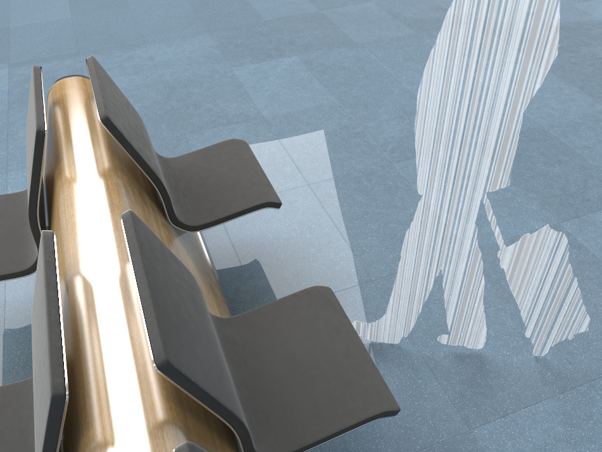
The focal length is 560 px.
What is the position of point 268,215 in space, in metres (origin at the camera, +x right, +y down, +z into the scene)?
(-0.16, -0.05, 2.75)

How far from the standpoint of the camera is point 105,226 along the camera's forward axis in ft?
4.94

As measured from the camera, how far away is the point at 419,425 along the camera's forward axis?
1.89 meters

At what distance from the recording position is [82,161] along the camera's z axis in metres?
1.73

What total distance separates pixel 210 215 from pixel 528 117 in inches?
86.4

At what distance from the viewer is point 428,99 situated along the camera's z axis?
1.47 meters

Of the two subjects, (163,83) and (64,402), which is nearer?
(64,402)

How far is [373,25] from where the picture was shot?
14.7 feet

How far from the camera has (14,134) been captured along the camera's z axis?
3.37 meters

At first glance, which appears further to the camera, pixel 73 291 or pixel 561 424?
pixel 561 424

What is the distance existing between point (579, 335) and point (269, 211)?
1456 mm

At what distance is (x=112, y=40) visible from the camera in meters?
4.38

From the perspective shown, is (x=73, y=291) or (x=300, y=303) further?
(x=300, y=303)

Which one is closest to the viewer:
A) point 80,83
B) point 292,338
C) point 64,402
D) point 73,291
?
point 64,402

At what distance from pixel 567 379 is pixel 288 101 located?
2.32m

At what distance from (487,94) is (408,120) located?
1.98 meters

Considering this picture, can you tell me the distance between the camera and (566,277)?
1819 millimetres

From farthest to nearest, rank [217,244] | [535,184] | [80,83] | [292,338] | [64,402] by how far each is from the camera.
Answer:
[535,184] > [217,244] > [80,83] > [292,338] > [64,402]

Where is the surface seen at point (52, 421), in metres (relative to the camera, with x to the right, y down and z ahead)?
(-0.46, 0.36, 1.03)

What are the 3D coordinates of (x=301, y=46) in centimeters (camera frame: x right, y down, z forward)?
(0, -134, 421)

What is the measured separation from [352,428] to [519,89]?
973 mm

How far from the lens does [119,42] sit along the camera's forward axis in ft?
14.2

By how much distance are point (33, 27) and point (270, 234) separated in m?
3.29
